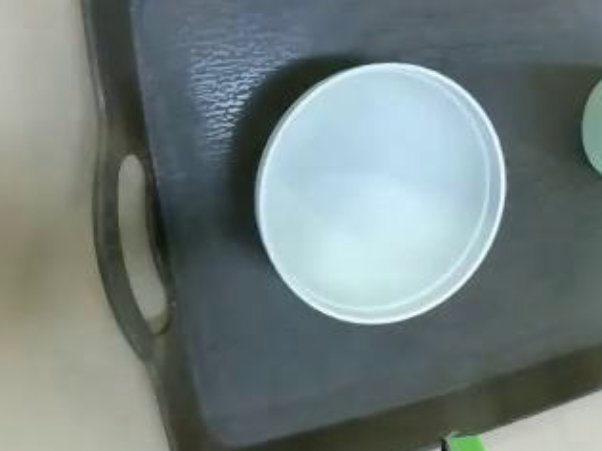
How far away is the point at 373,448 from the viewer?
1.200 feet

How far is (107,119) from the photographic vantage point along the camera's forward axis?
0.28 metres

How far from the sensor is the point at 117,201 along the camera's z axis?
11.45 inches

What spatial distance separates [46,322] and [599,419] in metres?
0.37

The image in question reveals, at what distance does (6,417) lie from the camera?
1.078 feet

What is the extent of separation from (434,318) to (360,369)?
0.165 feet

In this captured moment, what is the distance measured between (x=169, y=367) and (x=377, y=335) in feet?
0.38

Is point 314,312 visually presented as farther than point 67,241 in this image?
Yes

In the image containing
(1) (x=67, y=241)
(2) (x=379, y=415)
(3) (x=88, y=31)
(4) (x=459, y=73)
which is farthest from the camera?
(2) (x=379, y=415)

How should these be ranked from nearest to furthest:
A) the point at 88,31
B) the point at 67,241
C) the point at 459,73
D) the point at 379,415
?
the point at 88,31 → the point at 67,241 → the point at 459,73 → the point at 379,415

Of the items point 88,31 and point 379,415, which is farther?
point 379,415

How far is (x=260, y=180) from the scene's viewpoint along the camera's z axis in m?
0.28

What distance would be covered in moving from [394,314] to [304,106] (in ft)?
0.33

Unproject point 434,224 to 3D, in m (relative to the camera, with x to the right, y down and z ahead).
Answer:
(0.064, 0.000, 0.328)

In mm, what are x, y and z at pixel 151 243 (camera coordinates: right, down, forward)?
(-70, 9, 322)

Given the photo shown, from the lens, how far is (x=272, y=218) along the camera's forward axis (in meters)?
0.29

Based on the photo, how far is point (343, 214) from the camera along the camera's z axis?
33.6 centimetres

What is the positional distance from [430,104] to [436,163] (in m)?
0.03

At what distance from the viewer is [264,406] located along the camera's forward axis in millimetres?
363

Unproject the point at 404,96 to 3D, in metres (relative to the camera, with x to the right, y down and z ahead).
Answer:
(0.046, -0.058, 0.305)

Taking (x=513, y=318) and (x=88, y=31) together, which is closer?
(x=88, y=31)

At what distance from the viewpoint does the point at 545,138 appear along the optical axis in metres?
0.37

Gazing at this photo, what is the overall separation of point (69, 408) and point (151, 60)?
0.590 ft
